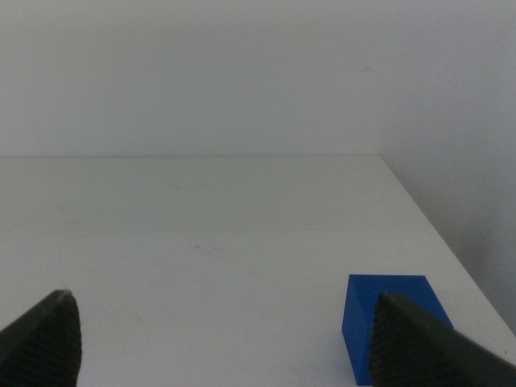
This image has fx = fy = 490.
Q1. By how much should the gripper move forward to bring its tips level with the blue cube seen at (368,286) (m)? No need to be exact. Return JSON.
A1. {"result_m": 0.17}

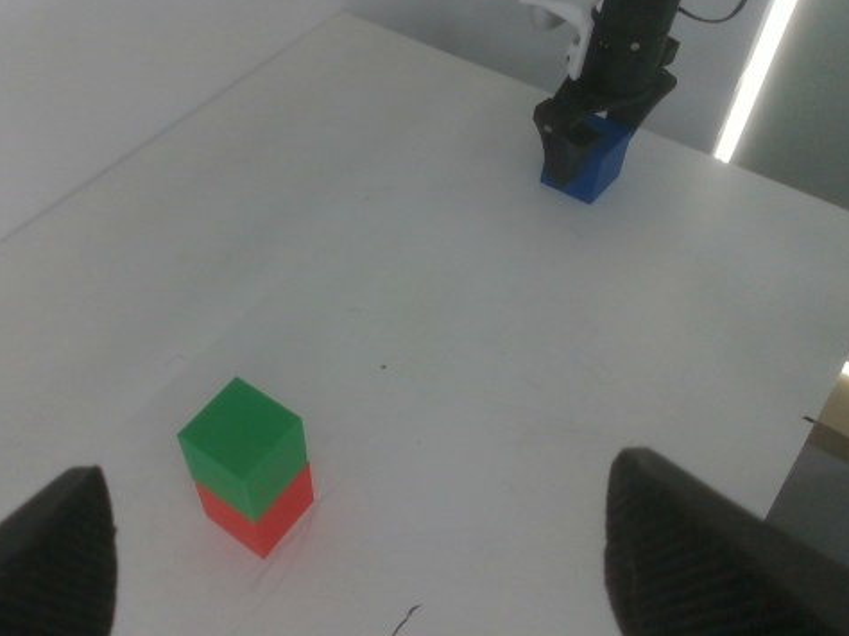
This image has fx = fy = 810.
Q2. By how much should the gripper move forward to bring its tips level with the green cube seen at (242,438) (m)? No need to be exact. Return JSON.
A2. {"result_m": 0.28}

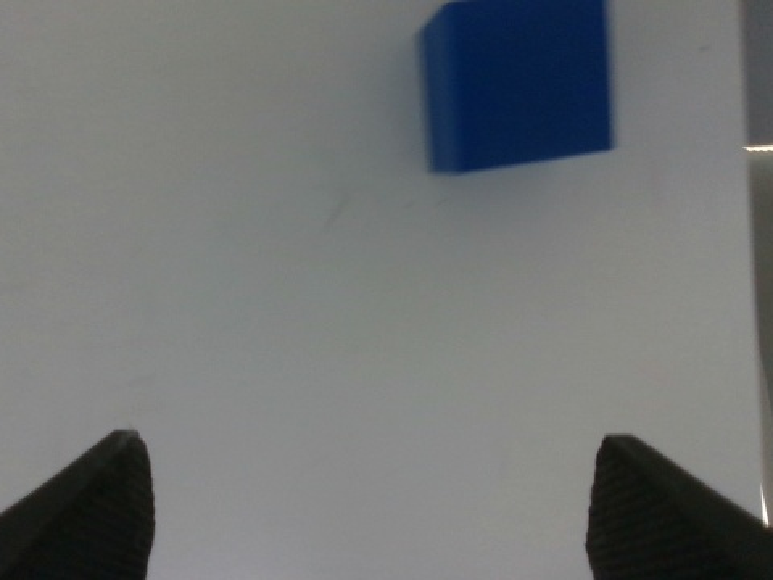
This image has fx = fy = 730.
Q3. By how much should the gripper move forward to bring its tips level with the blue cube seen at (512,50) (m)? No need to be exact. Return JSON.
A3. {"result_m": 0.13}

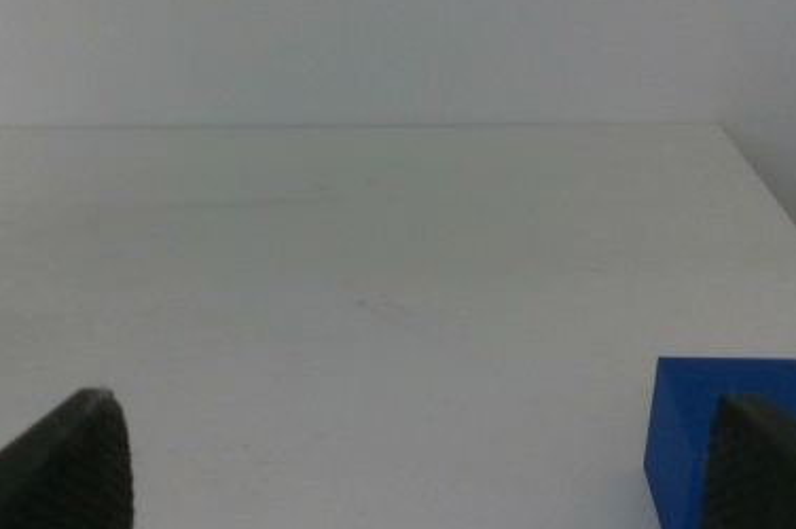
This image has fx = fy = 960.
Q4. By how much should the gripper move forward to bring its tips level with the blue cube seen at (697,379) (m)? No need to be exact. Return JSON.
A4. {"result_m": 0.18}

